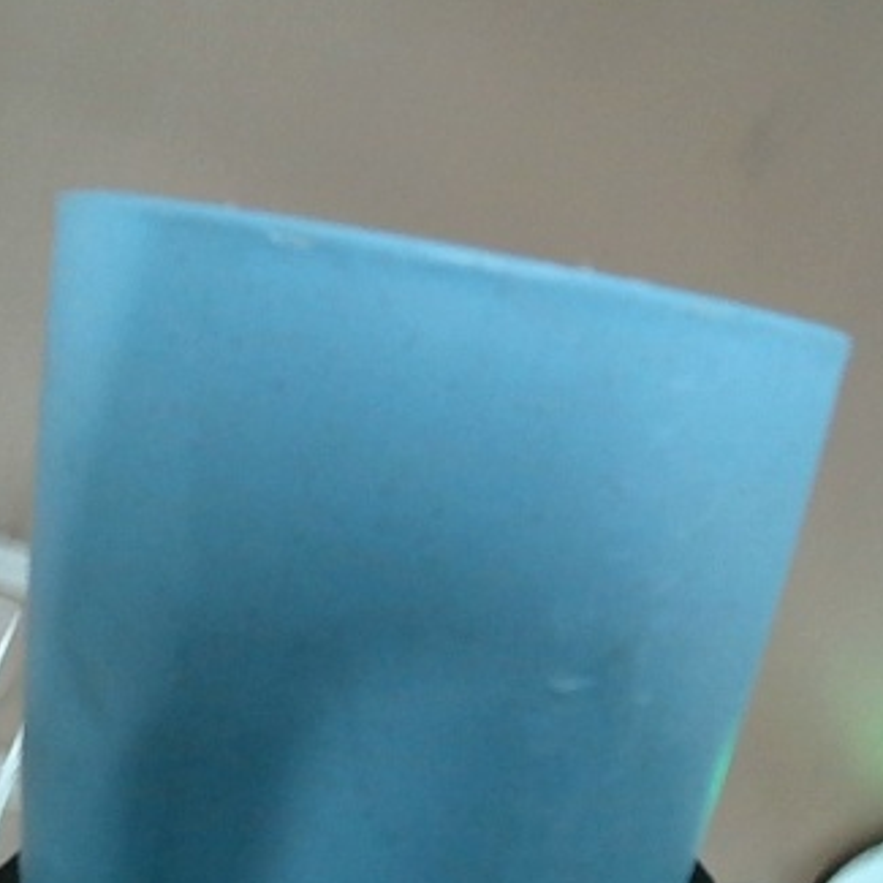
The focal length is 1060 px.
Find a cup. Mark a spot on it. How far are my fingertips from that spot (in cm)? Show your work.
Where the fingertips would meet: at (366, 850), depth: about 16.4 cm
Cup: at (414, 536), depth: about 8.0 cm
Forward = object depth - fingertip depth = 8.0 - 16.4 = -8.4 cm
Right of the fingertips: about 0.9 cm
Down from the fingertips: about -5.6 cm
Distance = sqrt(forward^2 + right^2 + down^2) = sqrt((-8.4)^2 + 0.9^2 + (-5.6)^2) = 10.1 cm
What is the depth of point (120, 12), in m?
0.408
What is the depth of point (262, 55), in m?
0.420
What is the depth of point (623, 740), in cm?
9.1
